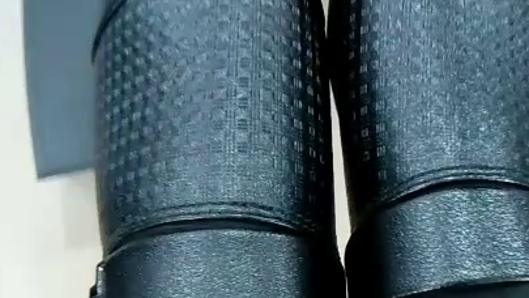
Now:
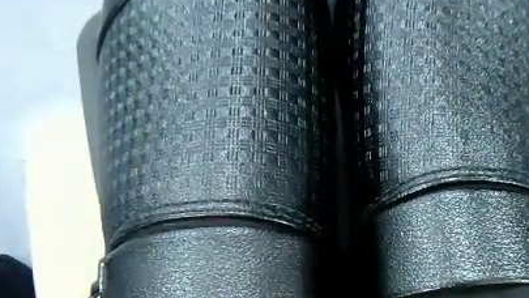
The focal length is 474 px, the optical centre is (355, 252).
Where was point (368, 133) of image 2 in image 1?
moved
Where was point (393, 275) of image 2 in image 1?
moved
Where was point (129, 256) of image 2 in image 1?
on the gripper
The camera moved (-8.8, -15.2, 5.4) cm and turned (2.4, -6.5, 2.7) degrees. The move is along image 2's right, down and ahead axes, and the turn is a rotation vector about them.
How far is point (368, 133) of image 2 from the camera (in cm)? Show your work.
Same point in image 1: it moved, so can't triangulate
Depth by eye ≈ 12.0 cm
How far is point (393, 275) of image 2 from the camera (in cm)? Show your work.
Same point in image 1: it moved, so can't triangulate
Depth by eye ≈ 10.8 cm
